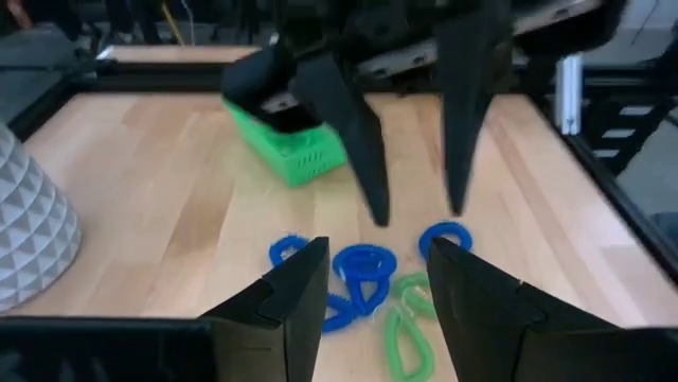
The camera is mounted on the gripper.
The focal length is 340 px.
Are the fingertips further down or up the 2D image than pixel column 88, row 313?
up
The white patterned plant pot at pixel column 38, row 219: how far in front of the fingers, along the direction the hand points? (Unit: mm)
155 millimeters
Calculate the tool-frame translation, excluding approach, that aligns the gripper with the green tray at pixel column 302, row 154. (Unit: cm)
5.1 centimeters left and 2.6 centimeters down
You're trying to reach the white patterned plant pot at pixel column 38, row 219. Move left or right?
left
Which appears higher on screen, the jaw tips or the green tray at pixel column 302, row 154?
the green tray at pixel column 302, row 154
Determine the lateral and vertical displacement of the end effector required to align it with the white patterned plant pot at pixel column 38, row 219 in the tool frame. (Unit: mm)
257 millimeters left and 58 millimeters down
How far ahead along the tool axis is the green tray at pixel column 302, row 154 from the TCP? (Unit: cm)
24.7 centimeters
